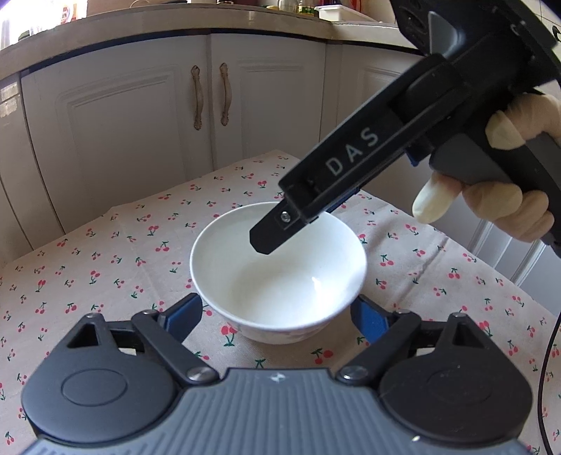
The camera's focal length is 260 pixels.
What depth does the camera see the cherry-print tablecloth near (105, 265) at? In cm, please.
22.0 cm
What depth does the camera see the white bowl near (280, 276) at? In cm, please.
20.1 cm
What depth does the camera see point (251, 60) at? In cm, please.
50.5 cm
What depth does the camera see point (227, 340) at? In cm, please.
17.1 cm
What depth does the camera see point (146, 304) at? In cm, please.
19.0 cm
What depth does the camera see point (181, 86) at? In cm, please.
44.7 cm
